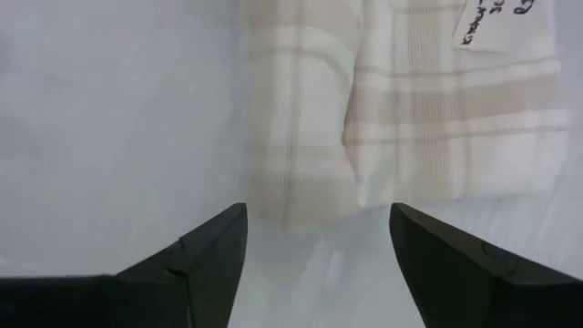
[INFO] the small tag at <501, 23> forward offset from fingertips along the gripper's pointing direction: 9 cm
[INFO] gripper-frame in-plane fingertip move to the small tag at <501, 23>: 11 cm right, 7 cm up
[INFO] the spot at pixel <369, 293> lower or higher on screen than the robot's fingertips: lower
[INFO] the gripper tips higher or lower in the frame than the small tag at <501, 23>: lower
